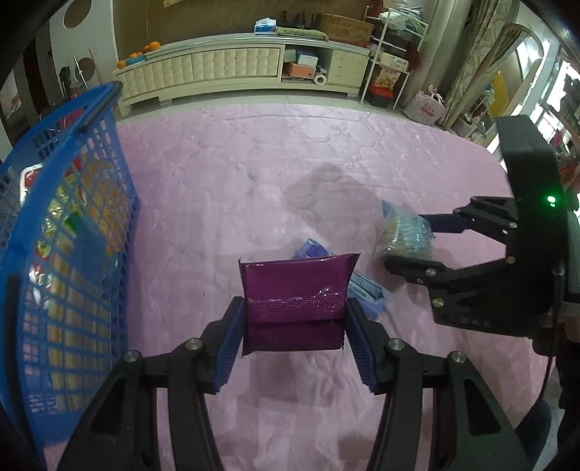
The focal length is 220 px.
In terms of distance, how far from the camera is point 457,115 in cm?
122.8

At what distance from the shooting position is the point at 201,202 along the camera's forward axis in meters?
0.201

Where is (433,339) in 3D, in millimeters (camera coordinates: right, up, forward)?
(129, -88, 161)

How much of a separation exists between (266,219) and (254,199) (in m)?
0.026

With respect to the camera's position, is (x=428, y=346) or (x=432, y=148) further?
(x=432, y=148)

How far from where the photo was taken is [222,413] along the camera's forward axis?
0.115 m

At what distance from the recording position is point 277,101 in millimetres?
1128

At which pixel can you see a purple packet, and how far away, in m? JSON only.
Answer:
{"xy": [295, 290], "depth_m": 0.113}

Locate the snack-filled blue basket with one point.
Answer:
[69, 232]

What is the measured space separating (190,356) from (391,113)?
174.8cm

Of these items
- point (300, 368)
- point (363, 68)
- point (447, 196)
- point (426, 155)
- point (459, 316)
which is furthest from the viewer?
point (363, 68)

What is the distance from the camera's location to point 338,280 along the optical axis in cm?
11.4

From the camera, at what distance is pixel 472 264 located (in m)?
0.209

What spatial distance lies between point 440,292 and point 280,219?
0.481 feet

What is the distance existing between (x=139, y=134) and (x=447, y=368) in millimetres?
413

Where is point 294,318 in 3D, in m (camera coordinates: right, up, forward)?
(0.001, -0.038, 0.109)

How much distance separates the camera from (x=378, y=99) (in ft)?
4.085

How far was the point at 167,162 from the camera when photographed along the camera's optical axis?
8.84 inches

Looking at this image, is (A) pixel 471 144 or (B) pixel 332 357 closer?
(B) pixel 332 357
